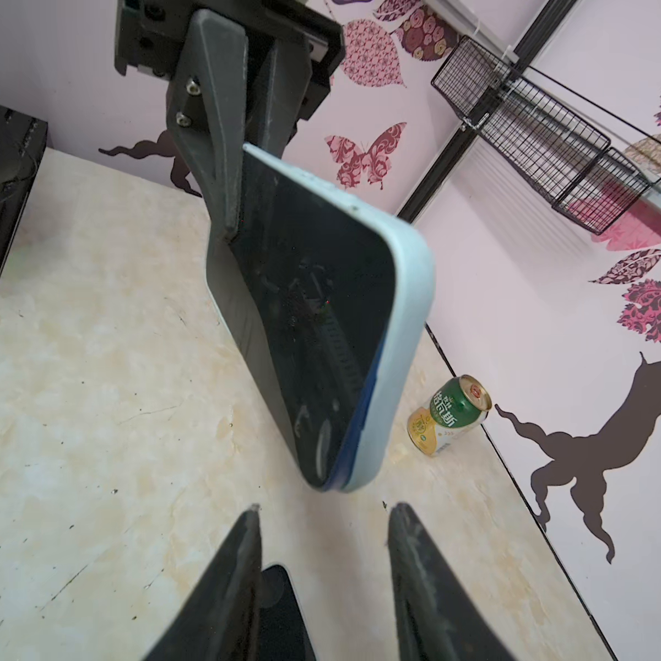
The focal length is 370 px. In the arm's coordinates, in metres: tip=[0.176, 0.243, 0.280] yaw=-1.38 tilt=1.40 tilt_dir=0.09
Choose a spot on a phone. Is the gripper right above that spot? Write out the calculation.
Phone: at (313, 320)
Where the gripper would land: below the image
Error right in the image ~ -0.018 m
Error up in the image ~ 0.039 m
Image right, in the arm's axes = (cos(yaw), sin(yaw)) = (cos(-1.38), sin(-1.38)) = (0.190, -0.982)
Image up, in the arm's axes = (-sin(yaw), cos(yaw)) = (0.982, 0.190)
Move = error right * image right + error up * image up = -0.018 * (0.190, -0.982) + 0.039 * (0.982, 0.190) = (0.035, 0.025) m
New position = tip + move = (0.176, 0.243) + (0.035, 0.025) = (0.211, 0.268) m
Length of the move = sqrt(0.035**2 + 0.025**2) = 0.043 m
Lined up (within 0.02 m)? 0.043 >= 0.02, so no
